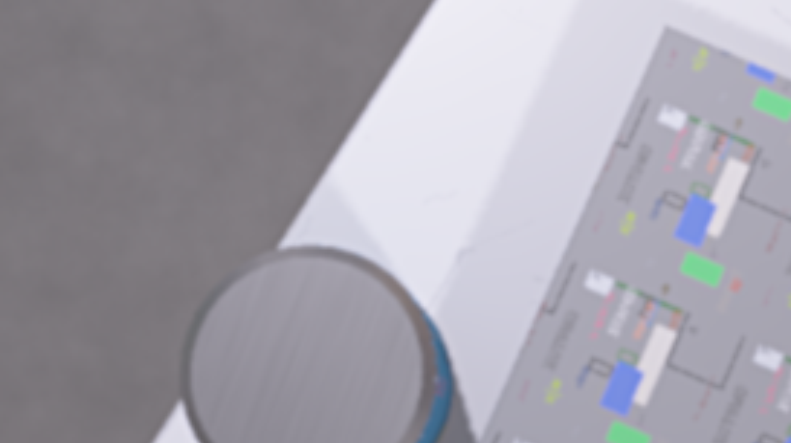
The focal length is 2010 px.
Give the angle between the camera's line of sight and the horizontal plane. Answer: Roughly 82 degrees.
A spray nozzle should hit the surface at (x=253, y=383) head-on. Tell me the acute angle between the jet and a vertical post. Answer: Roughly 0 degrees.
